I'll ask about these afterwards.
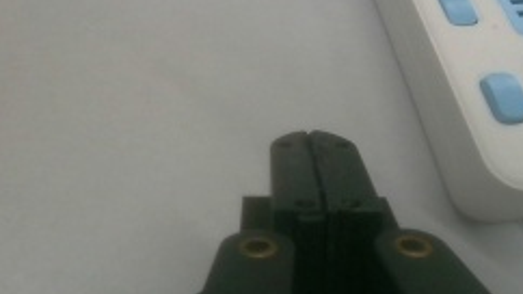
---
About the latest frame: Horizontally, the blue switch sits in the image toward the right.
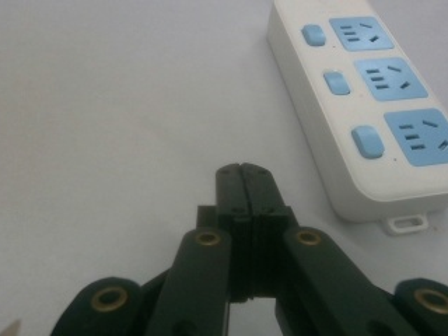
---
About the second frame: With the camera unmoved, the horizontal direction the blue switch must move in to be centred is left.
